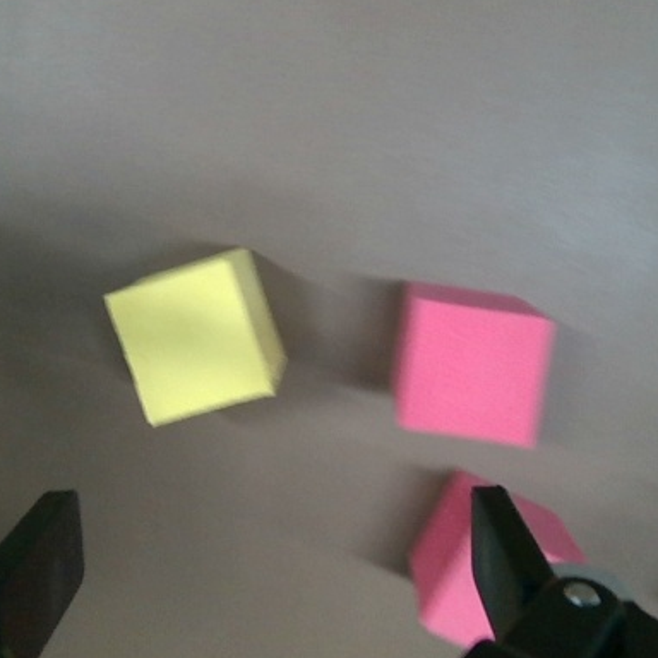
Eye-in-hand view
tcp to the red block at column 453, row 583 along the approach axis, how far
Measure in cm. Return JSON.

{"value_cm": 12.8}

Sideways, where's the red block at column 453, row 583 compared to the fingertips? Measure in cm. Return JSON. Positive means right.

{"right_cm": 7.3}

